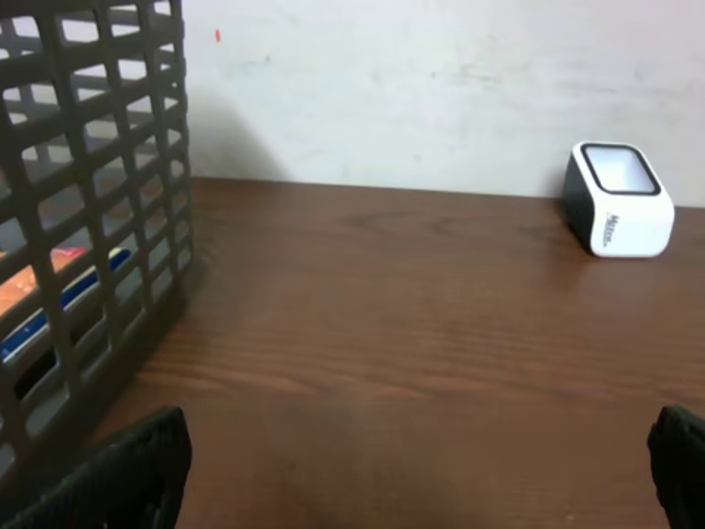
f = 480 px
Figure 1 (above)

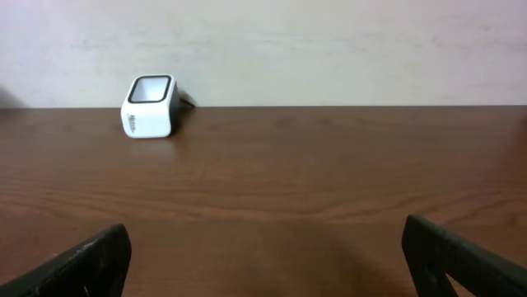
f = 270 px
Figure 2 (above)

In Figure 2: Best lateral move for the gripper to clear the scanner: right.
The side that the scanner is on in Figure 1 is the right.
